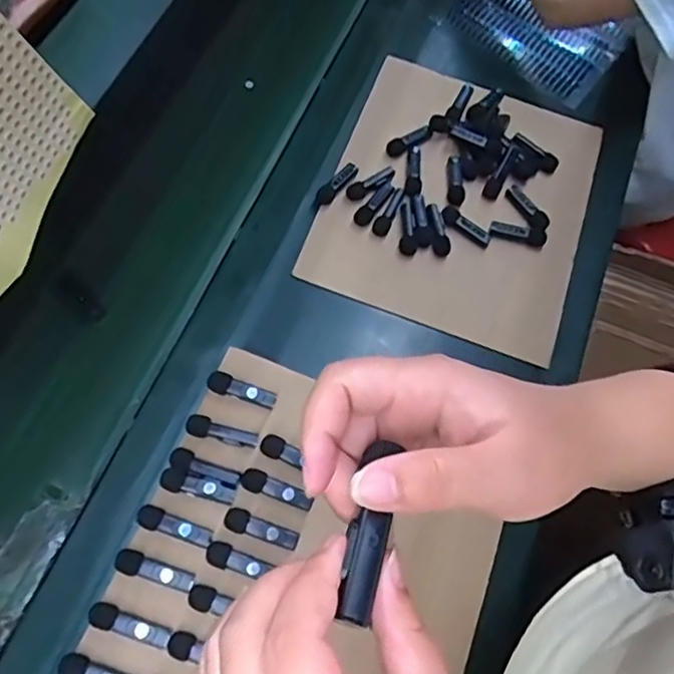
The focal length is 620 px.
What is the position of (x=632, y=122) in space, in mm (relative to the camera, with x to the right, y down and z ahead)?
(418, -303, 878)

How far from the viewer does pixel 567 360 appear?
2.252 ft

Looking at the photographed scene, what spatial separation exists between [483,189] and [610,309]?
288 millimetres

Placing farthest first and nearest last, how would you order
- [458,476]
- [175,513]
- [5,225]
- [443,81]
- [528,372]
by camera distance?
[443,81], [528,372], [175,513], [5,225], [458,476]

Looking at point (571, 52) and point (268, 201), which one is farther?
point (571, 52)

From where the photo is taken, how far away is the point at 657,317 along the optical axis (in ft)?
2.826

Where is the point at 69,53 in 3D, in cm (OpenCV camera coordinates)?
(-36.5, -38.7, 84.7)

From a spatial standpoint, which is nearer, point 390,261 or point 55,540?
point 55,540

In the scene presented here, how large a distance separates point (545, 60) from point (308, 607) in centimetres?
86.2

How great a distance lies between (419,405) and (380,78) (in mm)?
693

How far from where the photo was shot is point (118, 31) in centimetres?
83.4

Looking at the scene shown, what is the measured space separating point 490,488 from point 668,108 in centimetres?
77.9

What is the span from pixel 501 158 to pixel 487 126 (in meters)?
0.042

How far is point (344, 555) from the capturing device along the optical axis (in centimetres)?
21.4

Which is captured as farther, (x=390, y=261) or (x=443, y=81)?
(x=443, y=81)

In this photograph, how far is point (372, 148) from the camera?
0.754m

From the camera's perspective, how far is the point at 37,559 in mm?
559

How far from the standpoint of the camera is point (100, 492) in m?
0.582

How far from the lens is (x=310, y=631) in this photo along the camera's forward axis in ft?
0.615

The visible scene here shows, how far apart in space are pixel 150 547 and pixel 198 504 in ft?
0.163

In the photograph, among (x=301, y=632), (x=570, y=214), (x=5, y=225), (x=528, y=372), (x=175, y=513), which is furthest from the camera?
(x=570, y=214)

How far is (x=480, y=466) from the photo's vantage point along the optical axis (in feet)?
0.689

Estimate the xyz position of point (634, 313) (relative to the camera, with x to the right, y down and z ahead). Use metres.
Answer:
(0.417, -0.033, 0.871)
